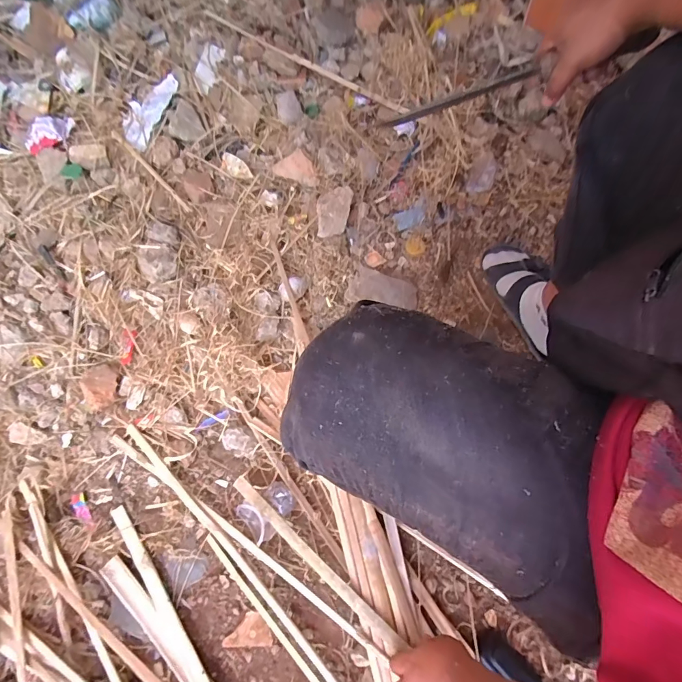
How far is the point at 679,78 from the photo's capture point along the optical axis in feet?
1.156

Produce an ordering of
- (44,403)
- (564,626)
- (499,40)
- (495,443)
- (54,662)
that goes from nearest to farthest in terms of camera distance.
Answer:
(495,443)
(564,626)
(54,662)
(44,403)
(499,40)

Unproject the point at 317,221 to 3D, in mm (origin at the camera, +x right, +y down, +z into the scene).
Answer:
(-47, -239, 781)

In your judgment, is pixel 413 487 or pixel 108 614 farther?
pixel 108 614

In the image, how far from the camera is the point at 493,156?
2.556ft

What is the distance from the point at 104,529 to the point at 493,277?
0.858m

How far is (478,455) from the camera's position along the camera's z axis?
0.983 feet

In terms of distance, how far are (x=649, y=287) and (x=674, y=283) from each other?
14 millimetres

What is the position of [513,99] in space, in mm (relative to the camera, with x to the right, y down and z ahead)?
(348, -488, 790)

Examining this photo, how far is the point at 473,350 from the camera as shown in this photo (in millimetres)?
343

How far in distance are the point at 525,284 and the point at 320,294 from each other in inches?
15.02

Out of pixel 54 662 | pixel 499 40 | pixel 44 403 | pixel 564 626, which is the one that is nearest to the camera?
pixel 564 626

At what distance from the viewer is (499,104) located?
0.790 metres

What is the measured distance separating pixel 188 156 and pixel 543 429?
84.0 centimetres

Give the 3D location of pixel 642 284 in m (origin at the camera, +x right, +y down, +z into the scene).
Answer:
(0.213, -0.040, 0.276)

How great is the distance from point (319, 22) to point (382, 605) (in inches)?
44.63

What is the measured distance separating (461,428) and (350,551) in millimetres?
451

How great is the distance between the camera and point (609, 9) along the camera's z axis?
0.382 metres

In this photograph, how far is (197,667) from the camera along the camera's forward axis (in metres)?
0.626

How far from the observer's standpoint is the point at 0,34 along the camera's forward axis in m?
0.913

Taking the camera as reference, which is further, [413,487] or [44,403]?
[44,403]

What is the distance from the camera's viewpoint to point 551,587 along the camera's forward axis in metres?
0.323

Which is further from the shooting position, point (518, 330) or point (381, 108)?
point (381, 108)
